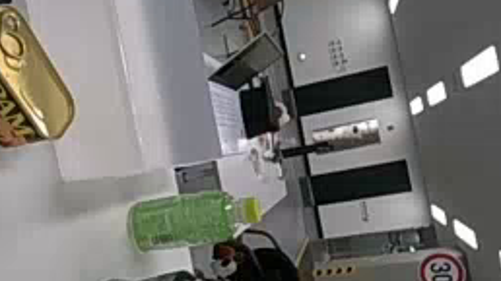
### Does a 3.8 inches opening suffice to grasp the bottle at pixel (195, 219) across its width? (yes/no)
yes

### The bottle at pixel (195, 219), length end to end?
6.3 inches

